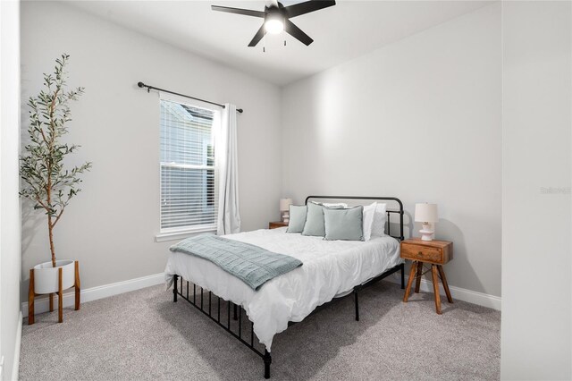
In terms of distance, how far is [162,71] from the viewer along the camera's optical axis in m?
3.52

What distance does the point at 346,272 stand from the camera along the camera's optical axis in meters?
2.41

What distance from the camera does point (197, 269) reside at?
2.46 metres

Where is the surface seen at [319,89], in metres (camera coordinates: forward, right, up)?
(4.41, 0.54, 1.63)

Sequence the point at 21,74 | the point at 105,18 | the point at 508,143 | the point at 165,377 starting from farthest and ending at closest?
the point at 105,18, the point at 21,74, the point at 165,377, the point at 508,143

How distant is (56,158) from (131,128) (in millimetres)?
948

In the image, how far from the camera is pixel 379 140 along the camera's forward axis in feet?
12.1

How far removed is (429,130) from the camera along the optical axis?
10.6 feet

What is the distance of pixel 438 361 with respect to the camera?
6.23 ft

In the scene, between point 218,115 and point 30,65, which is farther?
point 218,115

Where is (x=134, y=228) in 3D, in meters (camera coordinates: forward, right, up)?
(3.30, -1.84, -0.46)

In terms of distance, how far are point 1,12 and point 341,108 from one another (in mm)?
3600

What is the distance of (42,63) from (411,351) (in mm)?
4186

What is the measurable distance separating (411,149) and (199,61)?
313cm

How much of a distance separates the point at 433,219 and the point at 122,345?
3.05 metres

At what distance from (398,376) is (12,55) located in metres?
3.13

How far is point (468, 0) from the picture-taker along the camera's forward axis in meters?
2.75

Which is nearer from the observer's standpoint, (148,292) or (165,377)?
(165,377)

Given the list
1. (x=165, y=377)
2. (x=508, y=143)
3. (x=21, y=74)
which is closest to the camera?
(x=508, y=143)

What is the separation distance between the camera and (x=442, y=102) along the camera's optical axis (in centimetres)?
314

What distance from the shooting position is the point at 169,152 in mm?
3633

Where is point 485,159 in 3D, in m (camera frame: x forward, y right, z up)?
(2.85, 2.08, 0.32)
